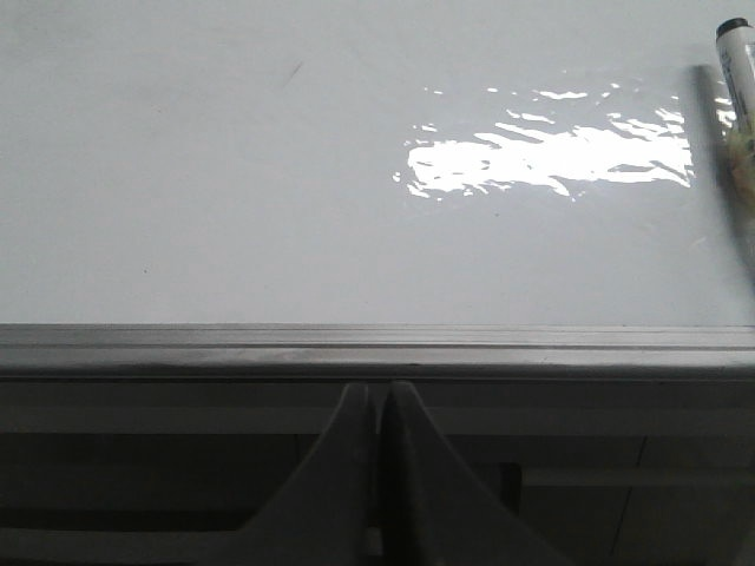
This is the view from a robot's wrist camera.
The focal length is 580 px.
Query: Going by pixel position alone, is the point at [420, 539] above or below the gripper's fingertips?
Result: below
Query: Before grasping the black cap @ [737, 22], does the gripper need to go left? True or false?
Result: false
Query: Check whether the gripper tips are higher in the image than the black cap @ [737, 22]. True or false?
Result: false
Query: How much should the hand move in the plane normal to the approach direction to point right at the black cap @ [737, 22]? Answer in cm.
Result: right by 16.7; up by 7.9
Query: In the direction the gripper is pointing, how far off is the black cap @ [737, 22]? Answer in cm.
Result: 18.9
